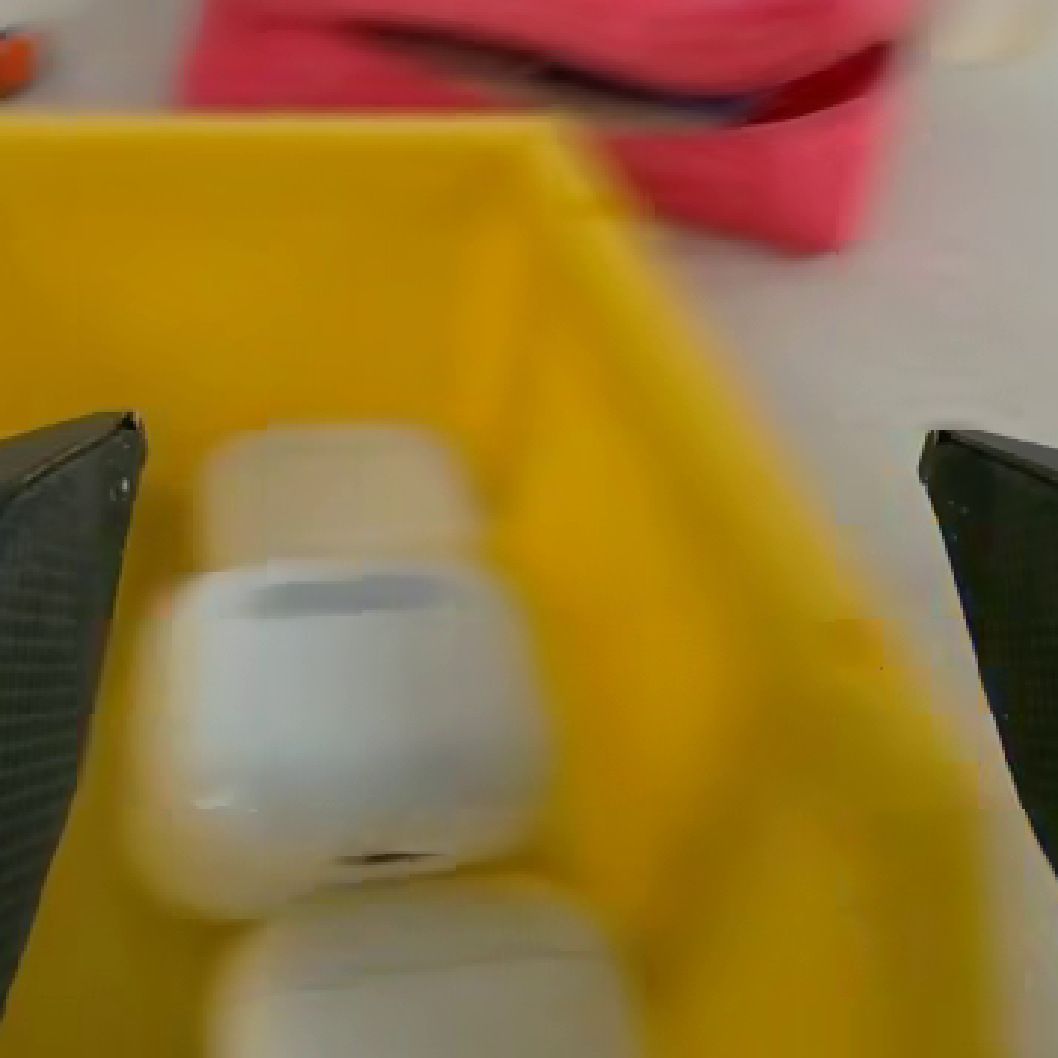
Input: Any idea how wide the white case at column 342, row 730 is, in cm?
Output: 6.0 cm
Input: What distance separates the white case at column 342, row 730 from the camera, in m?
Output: 0.165 m
